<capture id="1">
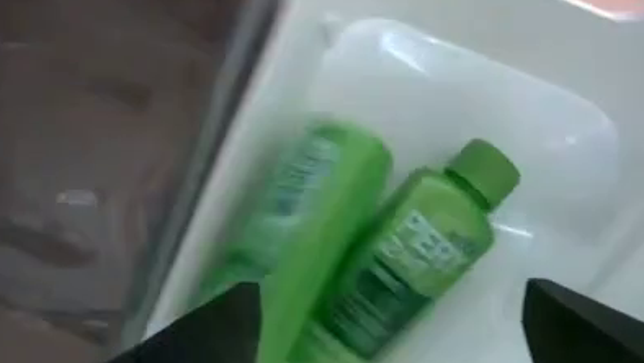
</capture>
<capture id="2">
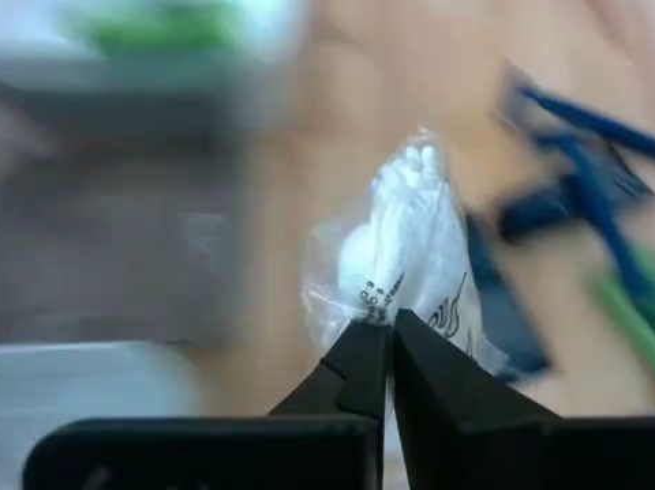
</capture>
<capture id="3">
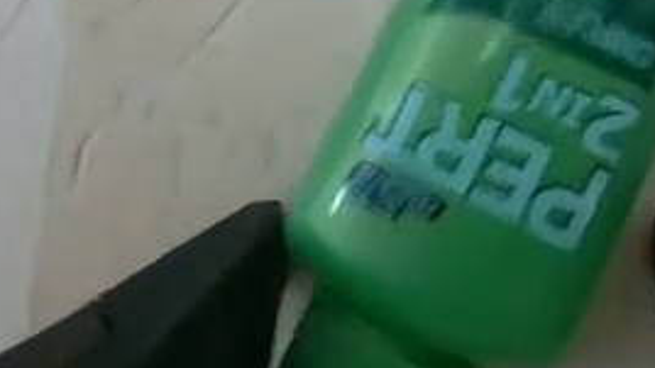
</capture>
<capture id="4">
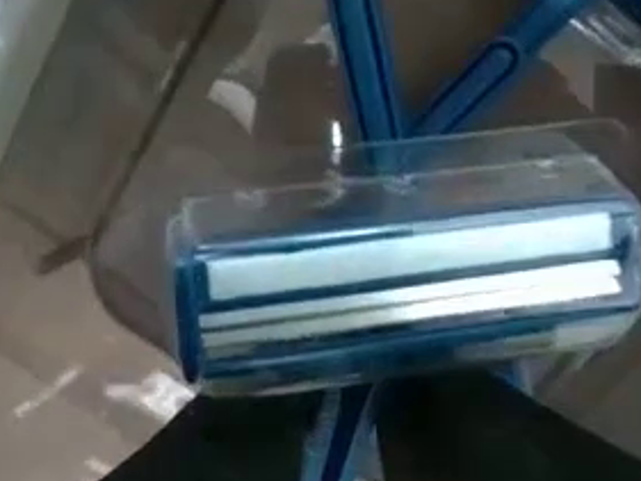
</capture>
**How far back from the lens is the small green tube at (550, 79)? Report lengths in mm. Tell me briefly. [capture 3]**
About 77 mm from the camera.

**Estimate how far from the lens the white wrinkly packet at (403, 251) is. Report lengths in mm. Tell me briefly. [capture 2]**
Roughly 115 mm.

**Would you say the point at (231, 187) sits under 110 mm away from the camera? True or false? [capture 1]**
false

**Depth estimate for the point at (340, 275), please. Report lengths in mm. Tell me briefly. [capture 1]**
Roughly 177 mm.

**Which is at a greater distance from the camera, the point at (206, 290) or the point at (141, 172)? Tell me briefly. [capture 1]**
The farther one is the point at (141, 172).

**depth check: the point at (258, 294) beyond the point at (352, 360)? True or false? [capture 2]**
true

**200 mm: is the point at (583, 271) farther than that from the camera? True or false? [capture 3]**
false

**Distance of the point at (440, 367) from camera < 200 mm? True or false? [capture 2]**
true

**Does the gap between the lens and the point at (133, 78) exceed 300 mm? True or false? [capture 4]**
false

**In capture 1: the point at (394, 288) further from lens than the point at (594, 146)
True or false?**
false

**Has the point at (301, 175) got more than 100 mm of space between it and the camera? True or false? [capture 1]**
true

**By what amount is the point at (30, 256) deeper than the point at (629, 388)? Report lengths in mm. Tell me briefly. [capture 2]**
My estimate is 38 mm.

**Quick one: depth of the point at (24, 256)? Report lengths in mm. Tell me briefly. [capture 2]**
The camera is 271 mm from the point at (24, 256).

